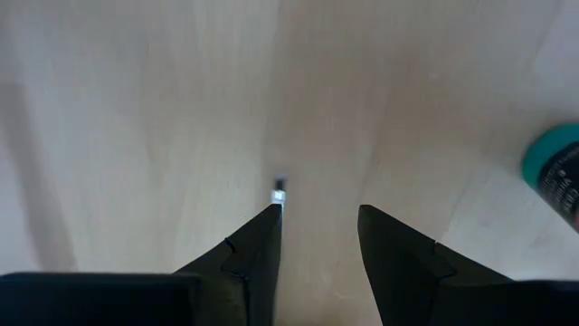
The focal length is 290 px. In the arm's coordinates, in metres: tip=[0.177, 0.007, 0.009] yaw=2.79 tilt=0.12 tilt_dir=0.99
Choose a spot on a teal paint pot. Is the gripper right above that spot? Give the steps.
Teal paint pot: at (549, 167)
Going straight down, the gripper lands at: (316, 184)
Error right in the image: about 0.089 m
Error up in the image: about 0.015 m
Image right, in the arm's axes = (cos(yaw), sin(yaw)) = (cos(2.79), sin(2.79)) = (-0.939, 0.344)
Image up, in the arm's axes = (-sin(yaw), cos(yaw)) = (-0.344, -0.939)
Move = error right * image right + error up * image up = 0.089 * (-0.939, 0.344) + 0.015 * (-0.344, -0.939) = (-0.089, 0.017) m
Target = tip + move = (0.177, 0.007) + (-0.089, 0.017) = (0.088, 0.024) m
Distance to move = sqrt((-0.089)^2 + 0.017^2) = 0.091 m
Lined up (within 0.02 m)? 0.091 >= 0.02, so no
